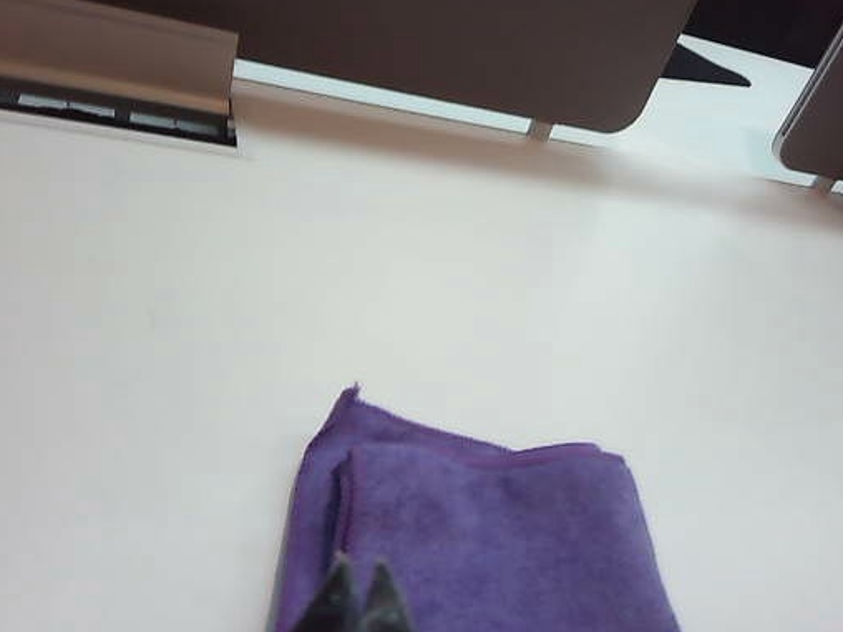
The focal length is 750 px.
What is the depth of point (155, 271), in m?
0.413
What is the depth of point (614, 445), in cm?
40.9
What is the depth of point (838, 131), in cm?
87.1
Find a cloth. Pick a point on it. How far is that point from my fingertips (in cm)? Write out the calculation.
Where the fingertips would meet: at (360, 592), depth ≈ 9.5 cm
Cloth: at (487, 556), depth ≈ 30.8 cm
Ahead = object depth - fingertip depth = 30.8 - 9.5 = 21.3 cm
Right of the fingertips ≈ 3.1 cm
Down from the fingertips ≈ 7.1 cm
Total distance = sqrt(ahead^2 + right^2 + down^2) = sqrt(21.3^2 + 3.1^2 + 7.1^2) = 22.7 cm
